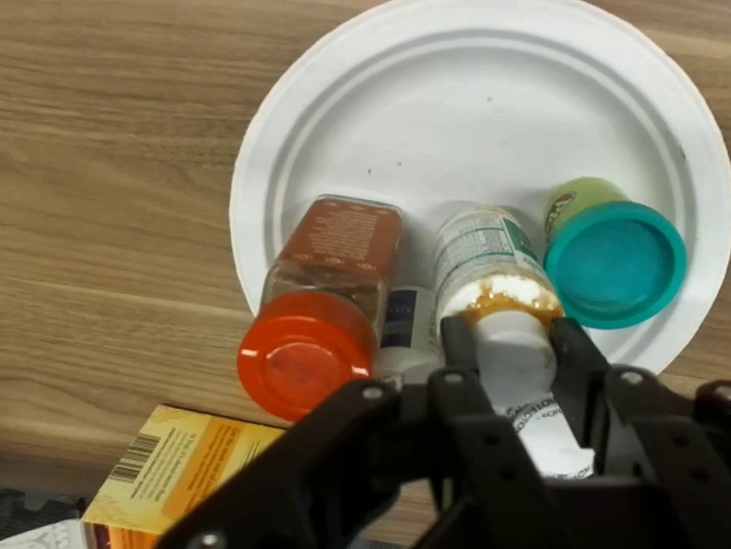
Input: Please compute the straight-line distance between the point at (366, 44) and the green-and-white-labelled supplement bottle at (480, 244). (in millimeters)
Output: 90 mm
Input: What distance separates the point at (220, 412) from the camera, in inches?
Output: 13.6 in
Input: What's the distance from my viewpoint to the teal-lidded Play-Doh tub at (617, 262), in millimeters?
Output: 200 mm
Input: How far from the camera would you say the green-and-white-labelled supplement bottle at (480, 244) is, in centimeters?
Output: 19.3 cm
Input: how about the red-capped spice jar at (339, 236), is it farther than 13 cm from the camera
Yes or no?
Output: yes
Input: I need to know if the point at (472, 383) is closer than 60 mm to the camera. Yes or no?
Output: no
